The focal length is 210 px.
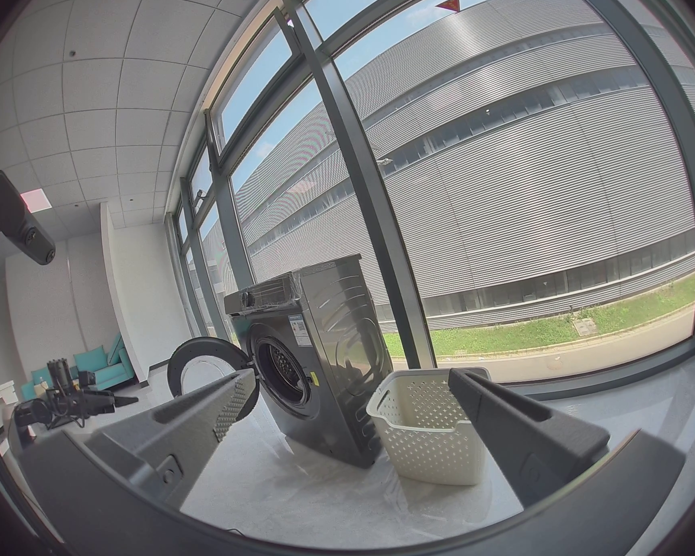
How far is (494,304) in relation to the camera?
75.7 cm

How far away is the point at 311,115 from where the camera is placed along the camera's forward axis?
3.514 ft

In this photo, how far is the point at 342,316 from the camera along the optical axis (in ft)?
2.46

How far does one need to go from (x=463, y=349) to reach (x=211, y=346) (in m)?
1.17

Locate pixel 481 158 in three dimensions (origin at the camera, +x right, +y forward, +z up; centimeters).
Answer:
(52.0, 64.9, 46.0)

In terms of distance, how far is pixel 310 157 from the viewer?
3.767 ft

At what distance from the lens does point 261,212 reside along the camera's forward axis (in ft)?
5.24

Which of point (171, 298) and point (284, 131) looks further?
point (171, 298)

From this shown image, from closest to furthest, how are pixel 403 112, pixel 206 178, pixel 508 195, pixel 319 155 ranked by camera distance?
1. pixel 508 195
2. pixel 403 112
3. pixel 319 155
4. pixel 206 178

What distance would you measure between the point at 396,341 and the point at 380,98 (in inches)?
47.19

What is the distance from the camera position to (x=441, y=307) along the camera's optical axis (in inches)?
35.53

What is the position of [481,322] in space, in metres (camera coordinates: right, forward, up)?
(0.583, 0.810, -0.202)

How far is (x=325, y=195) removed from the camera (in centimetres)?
114.0

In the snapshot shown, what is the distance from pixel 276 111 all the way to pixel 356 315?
1.54 metres

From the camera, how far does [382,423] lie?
568 mm

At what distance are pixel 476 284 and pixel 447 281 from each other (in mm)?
124

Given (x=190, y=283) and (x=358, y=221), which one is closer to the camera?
(x=358, y=221)

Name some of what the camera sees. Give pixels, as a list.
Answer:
- basket (428,425)
